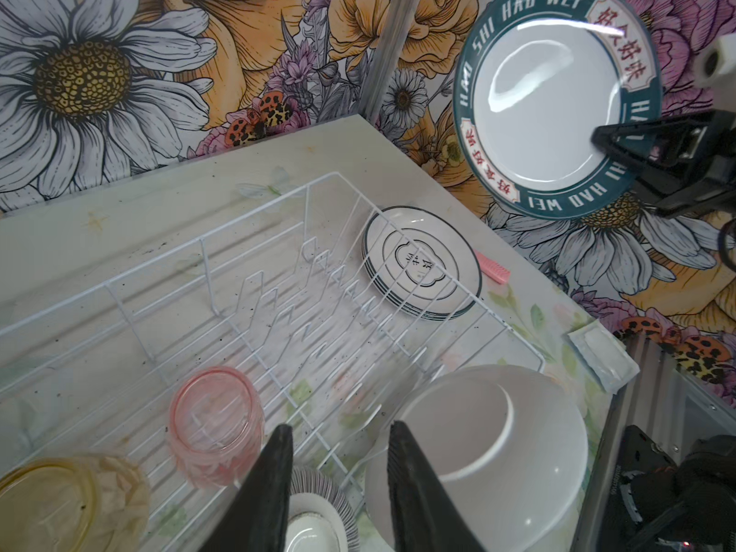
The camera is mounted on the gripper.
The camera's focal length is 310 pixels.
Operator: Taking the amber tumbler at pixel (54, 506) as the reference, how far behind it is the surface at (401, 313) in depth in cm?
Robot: About 29.7 centimeters
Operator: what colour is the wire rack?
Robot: The wire rack is white.
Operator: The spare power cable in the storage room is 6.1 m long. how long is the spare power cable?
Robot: 6.1 m
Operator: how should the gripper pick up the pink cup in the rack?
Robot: Gently, with light even pressure
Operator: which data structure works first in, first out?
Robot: A queue
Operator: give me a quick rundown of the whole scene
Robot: A wire dish rack sits on a pale table with cups and a bowl in and around it, and patterned plates are nearby. A second gripper at the right is holding up a plate. The background is covered in a bold floral print.
